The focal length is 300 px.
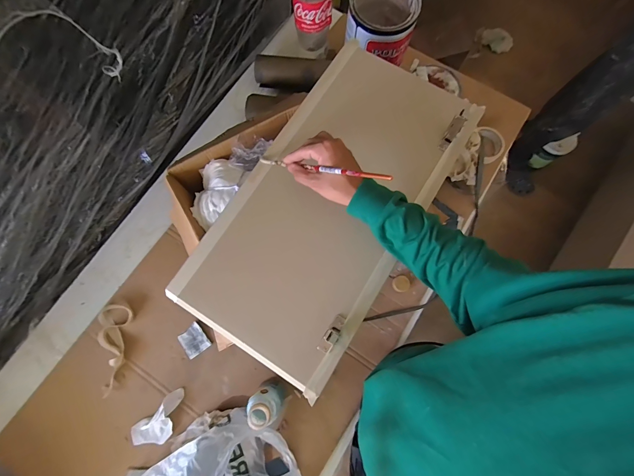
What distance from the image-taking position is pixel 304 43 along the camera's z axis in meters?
0.796

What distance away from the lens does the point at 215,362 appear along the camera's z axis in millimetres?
691

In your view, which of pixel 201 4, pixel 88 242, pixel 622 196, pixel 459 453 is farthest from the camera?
pixel 622 196

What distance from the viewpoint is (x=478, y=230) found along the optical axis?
5.684 ft

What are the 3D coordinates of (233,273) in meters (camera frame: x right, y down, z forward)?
(-0.140, 0.060, 0.501)

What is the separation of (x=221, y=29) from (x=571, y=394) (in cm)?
85.6

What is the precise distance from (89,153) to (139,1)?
11.32 inches

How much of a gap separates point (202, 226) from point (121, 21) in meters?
0.353

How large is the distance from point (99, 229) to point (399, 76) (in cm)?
81.3

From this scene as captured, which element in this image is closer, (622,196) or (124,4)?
(124,4)

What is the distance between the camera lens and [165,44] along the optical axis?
22.98 inches

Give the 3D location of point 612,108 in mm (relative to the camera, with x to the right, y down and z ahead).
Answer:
(1135, -496, 1154)

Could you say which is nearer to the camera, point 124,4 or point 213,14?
point 124,4

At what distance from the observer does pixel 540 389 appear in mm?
210

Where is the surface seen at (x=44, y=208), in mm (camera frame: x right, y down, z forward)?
(-527, -57, 581)

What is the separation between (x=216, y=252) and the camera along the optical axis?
497 millimetres

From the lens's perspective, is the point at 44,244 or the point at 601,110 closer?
the point at 44,244

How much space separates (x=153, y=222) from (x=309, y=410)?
0.593 metres

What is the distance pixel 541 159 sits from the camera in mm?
1513

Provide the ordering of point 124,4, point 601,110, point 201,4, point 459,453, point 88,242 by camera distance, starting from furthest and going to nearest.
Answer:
point 601,110 > point 88,242 > point 201,4 > point 124,4 > point 459,453

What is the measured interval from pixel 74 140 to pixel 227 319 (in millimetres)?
432

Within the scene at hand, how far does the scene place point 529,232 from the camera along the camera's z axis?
5.555ft

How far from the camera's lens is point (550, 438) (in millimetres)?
188
